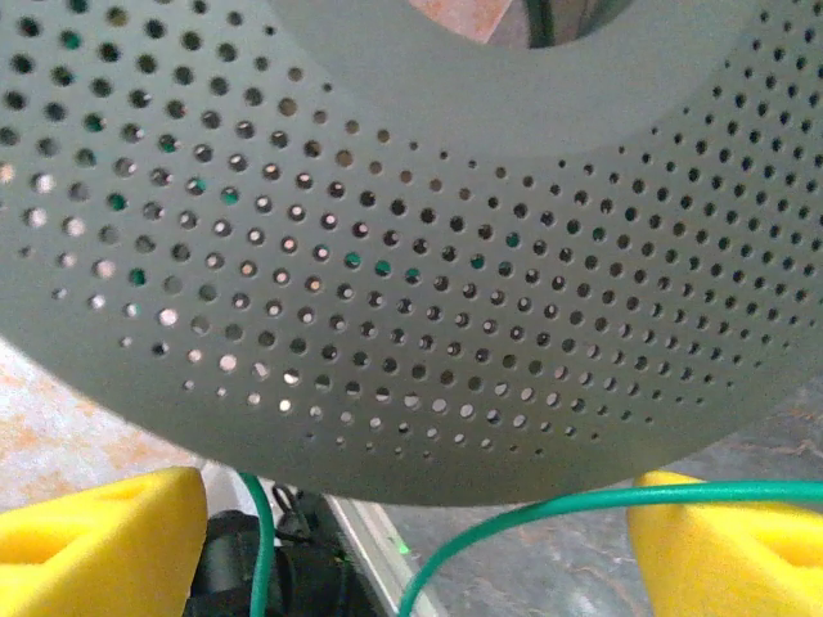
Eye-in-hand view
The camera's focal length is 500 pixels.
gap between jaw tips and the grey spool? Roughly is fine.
around 5 cm
